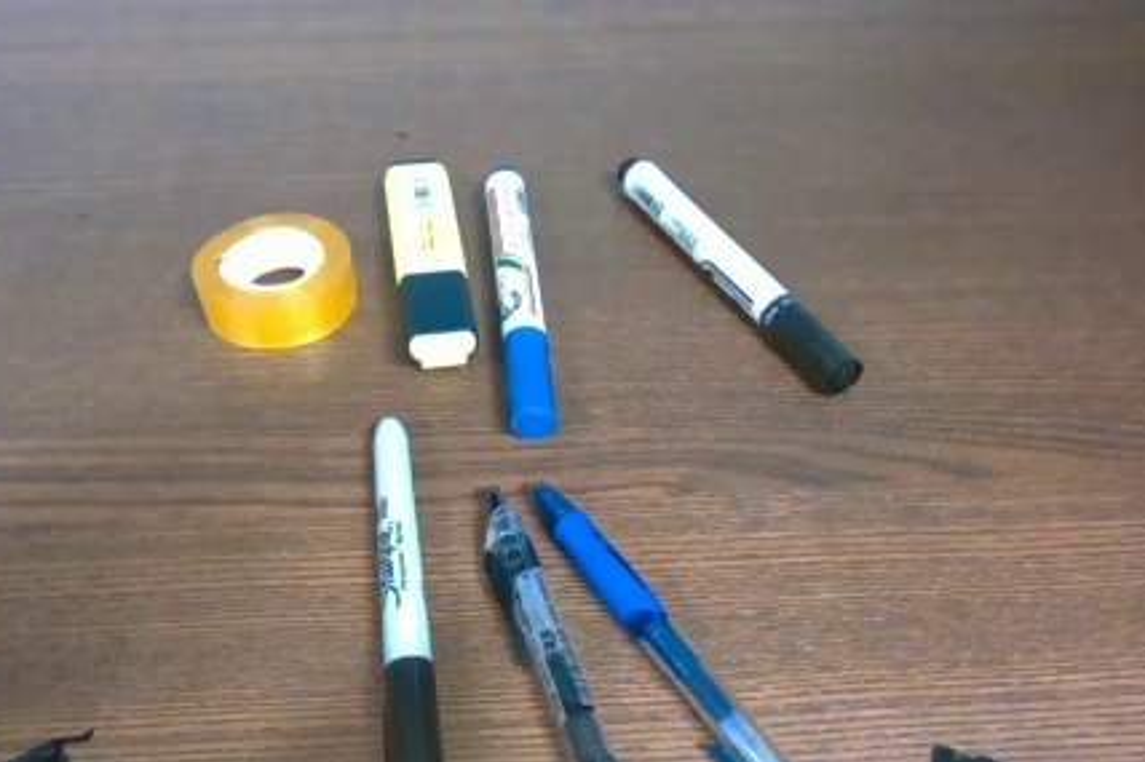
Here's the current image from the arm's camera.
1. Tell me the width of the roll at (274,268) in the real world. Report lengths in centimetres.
5.5 cm
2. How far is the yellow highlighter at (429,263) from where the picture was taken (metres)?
0.309 m
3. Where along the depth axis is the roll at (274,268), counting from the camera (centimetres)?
30.8 cm
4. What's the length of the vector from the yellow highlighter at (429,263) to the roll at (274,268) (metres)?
0.055 m
